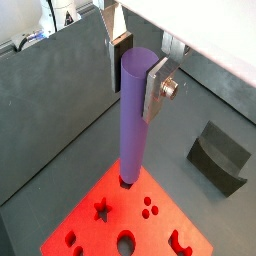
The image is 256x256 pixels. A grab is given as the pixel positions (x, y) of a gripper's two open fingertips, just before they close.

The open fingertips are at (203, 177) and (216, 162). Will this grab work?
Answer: Yes

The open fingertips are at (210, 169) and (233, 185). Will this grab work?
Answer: No

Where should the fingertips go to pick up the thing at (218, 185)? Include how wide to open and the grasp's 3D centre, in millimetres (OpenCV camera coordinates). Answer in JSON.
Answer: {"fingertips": [[211, 184], [219, 163]], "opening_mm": 54, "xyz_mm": [219, 81, 374]}

